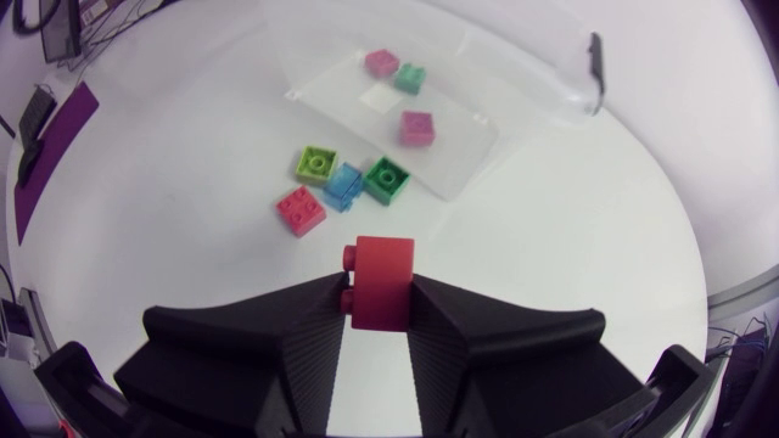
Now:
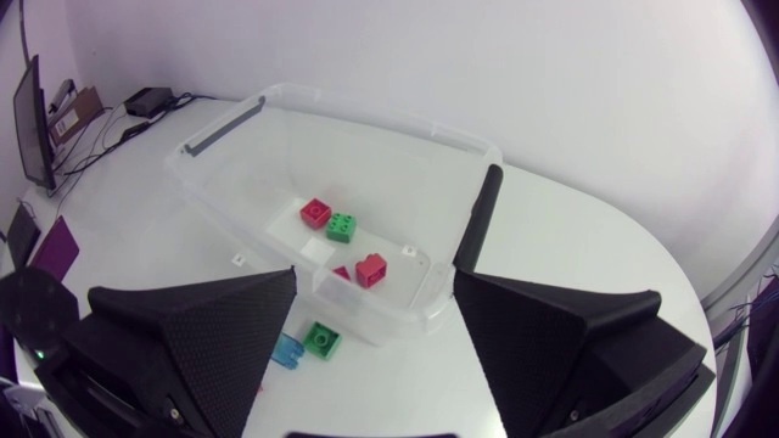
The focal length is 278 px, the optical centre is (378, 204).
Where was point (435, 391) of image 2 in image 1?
[494, 262]
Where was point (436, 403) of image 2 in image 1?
[494, 277]
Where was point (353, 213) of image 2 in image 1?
[424, 68]
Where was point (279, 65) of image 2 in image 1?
out of view
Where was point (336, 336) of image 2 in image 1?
[405, 177]
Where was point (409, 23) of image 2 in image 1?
out of view
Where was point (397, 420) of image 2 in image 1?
hidden
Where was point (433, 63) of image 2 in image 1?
out of view
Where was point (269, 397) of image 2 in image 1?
[307, 245]
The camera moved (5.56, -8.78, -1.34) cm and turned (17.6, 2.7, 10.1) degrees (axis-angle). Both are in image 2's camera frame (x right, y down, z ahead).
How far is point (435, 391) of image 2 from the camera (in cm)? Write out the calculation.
In image 1: (494, 262)
Lens distortion: too large to triangulate
Depth ≈ 24.1 cm
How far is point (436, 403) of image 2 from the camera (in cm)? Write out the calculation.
In image 1: (494, 277)
Lens distortion: too large to triangulate
Depth ≈ 23.1 cm
